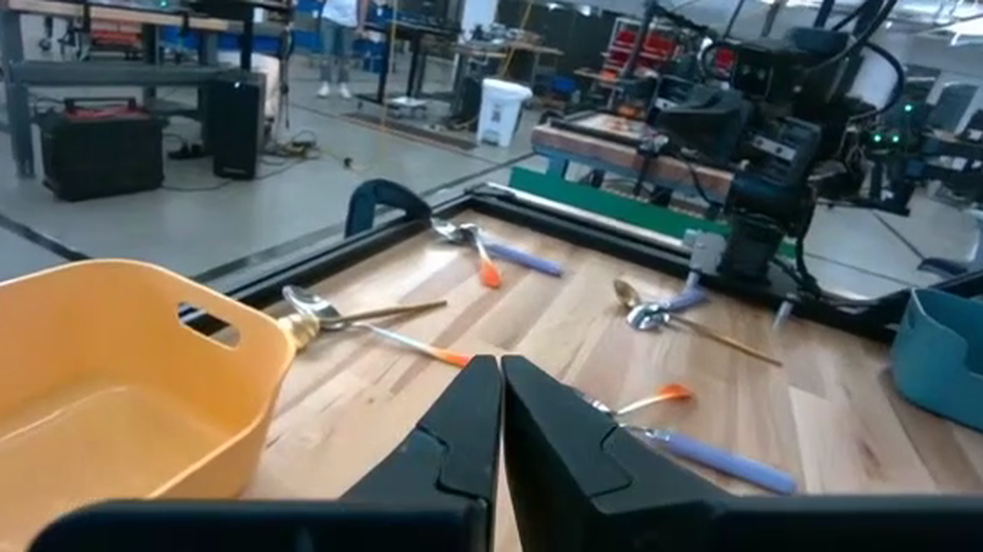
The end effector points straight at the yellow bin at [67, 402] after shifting 22.1 cm to the left and 11.3 cm down.
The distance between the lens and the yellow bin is 31.2 cm.
